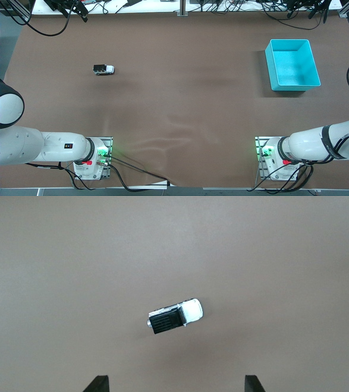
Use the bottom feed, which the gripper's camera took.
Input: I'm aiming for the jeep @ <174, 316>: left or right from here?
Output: left
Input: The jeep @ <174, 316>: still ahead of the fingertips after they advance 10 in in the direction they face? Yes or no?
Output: yes
